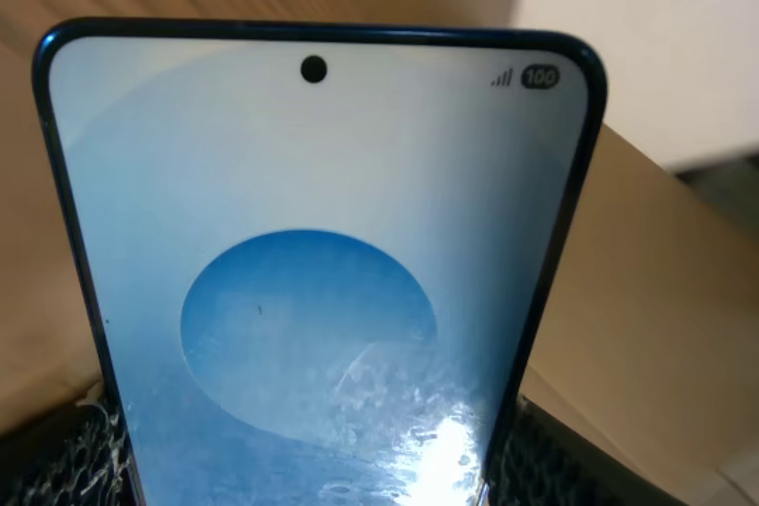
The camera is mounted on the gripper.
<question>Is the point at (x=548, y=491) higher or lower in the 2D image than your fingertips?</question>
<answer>The point at (x=548, y=491) is lower in the 2D image.</answer>
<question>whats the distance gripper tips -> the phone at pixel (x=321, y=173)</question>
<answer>2.1 in, roughly.</answer>
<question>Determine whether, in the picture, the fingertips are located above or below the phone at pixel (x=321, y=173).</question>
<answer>In the picture, the fingertips are below the phone at pixel (x=321, y=173).</answer>
